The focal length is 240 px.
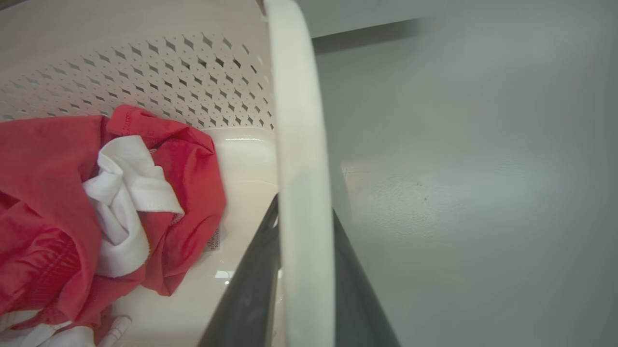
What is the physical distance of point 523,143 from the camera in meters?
0.192

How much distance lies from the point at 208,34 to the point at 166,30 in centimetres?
2.6

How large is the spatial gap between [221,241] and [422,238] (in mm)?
169

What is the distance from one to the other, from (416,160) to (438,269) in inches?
3.54

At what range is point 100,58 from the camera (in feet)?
0.512

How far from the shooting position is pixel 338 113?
0.220m

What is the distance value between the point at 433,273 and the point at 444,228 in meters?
0.037

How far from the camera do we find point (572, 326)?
165 millimetres

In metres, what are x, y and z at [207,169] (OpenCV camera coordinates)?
(-0.089, -0.021, 0.207)

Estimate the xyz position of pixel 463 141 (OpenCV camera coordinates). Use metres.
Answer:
(0.129, -0.043, 0.198)

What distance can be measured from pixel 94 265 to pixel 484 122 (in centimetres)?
31.0

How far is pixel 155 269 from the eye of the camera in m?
0.181

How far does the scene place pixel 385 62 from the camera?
0.224m

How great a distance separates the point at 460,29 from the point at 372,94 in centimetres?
10.3

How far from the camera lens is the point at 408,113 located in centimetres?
21.1

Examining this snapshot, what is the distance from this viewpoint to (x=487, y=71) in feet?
0.671

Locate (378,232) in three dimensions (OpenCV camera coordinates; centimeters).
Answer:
(5.7, 3.3, 19.7)

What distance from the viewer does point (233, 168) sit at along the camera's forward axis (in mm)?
220
